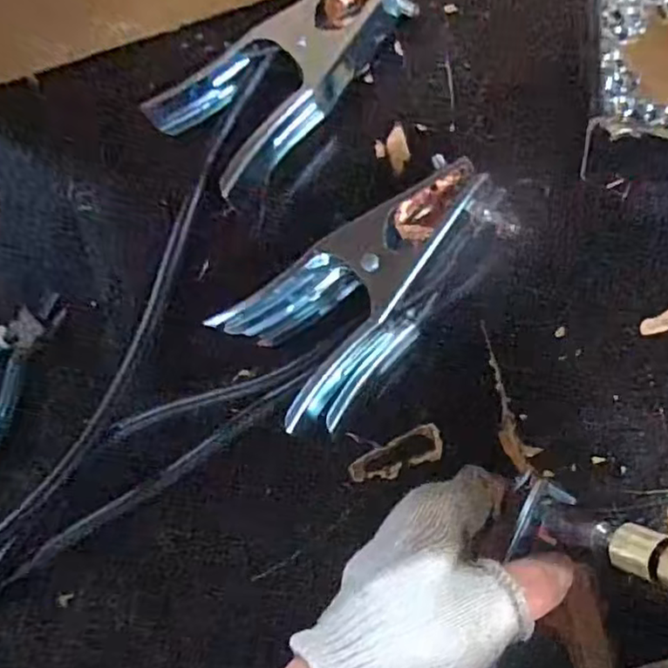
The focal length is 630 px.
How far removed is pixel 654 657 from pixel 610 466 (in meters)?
0.114

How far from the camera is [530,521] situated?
0.885 ft

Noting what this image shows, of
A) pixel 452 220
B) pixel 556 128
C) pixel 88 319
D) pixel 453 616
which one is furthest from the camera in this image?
pixel 88 319

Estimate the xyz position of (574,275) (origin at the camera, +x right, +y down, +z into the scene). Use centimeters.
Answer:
(14.3, -3.5, 36.4)

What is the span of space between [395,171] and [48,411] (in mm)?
262

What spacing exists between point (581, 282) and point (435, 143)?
12.3 centimetres

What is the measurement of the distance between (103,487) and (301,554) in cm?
12.1

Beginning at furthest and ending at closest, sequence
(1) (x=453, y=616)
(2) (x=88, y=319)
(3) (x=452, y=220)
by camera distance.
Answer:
(2) (x=88, y=319)
(3) (x=452, y=220)
(1) (x=453, y=616)

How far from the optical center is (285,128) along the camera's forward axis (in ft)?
1.312

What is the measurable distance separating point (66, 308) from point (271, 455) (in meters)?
0.156

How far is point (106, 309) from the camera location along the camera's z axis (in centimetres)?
44.5

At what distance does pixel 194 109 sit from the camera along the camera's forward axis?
1.414 feet

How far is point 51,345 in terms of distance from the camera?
17.28 inches

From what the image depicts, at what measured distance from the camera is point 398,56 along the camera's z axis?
16.55 inches

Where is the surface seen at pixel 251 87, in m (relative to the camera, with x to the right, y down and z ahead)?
(-0.041, -0.141, 0.425)

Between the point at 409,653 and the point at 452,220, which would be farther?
the point at 452,220

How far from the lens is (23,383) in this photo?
436 millimetres

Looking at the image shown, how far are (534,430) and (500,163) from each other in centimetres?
16.1

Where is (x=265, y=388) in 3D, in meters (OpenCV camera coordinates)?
(-0.036, 0.034, 0.391)

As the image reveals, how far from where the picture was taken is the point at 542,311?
36.4cm

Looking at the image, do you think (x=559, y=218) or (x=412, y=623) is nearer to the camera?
(x=412, y=623)

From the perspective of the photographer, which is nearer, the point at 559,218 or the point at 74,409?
the point at 559,218

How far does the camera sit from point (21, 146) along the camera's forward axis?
47.0 cm
